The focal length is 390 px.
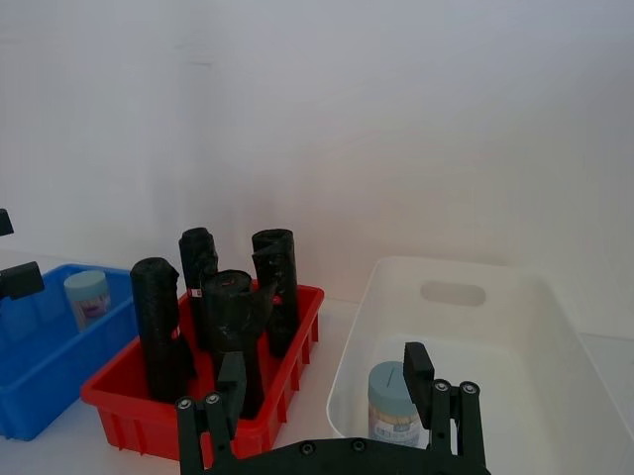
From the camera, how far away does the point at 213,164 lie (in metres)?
0.589

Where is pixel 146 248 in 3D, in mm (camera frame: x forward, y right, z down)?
(690, -301, 19)

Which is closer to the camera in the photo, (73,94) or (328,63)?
(328,63)

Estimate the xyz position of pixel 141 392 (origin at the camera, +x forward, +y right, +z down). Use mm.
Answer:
(405, -182, 162)

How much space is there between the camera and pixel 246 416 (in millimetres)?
382

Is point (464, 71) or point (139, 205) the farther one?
point (139, 205)

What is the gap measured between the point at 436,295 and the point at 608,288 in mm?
226

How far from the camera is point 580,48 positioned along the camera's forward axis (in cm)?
40.3

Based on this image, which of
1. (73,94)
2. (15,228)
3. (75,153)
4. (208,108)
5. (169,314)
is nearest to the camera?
(169,314)

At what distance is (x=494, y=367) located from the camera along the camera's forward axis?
1.517 feet

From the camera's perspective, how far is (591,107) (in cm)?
42.2

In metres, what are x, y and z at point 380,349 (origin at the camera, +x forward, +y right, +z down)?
(0.492, 0.082, 0.141)

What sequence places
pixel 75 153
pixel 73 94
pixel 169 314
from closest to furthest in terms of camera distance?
pixel 169 314
pixel 73 94
pixel 75 153

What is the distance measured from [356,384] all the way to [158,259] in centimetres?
22.6

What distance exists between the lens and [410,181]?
516 mm

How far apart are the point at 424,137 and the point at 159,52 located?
382 millimetres

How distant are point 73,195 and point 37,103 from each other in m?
0.157

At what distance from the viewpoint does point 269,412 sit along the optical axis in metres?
0.327

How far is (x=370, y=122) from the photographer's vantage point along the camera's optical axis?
498 millimetres

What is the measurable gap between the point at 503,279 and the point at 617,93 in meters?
0.231

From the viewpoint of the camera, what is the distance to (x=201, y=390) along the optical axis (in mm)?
433

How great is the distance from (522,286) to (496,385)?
0.118 meters
